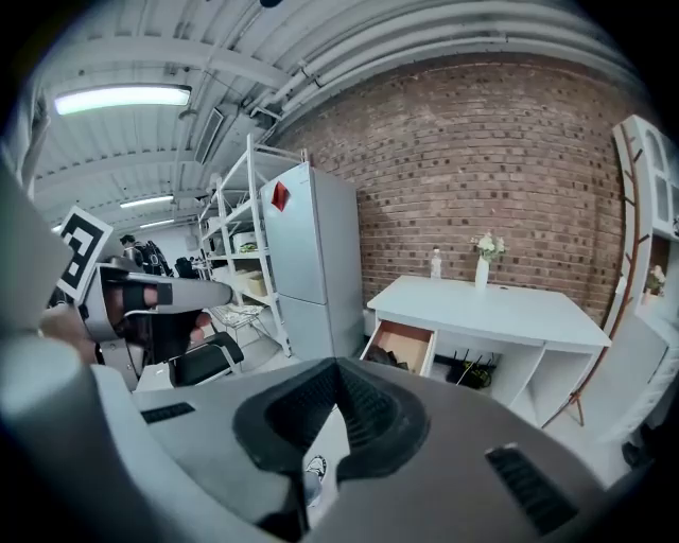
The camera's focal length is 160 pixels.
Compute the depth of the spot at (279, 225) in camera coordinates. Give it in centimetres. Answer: 100.2 centimetres
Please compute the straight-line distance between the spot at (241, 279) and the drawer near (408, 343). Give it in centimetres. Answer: 186.7 centimetres
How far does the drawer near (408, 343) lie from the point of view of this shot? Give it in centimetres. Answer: 78.5 centimetres
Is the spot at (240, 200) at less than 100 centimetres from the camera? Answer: no
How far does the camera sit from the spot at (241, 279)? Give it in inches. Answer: 70.0 inches
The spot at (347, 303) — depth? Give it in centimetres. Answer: 122.9 centimetres
